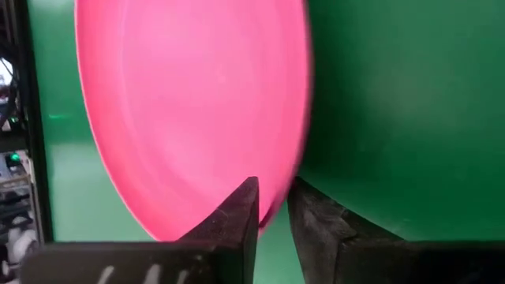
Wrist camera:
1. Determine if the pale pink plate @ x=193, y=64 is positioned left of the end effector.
yes
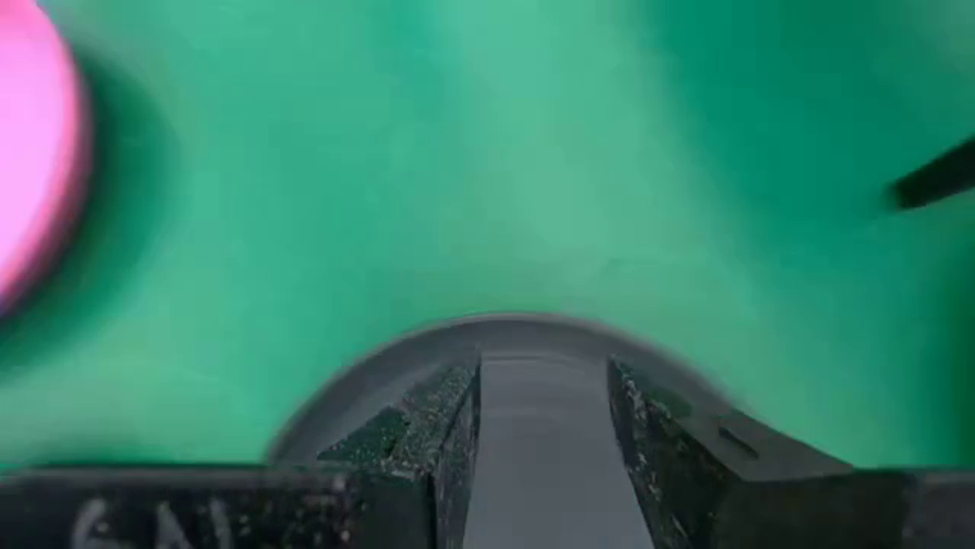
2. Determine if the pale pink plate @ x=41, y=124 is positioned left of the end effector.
yes
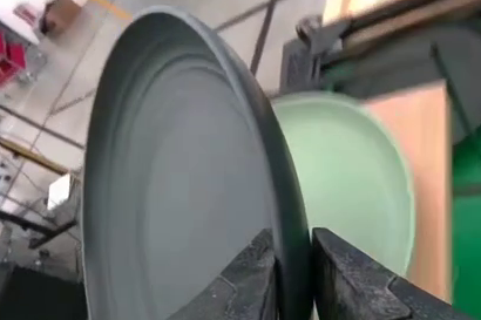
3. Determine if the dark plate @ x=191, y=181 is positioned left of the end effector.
yes
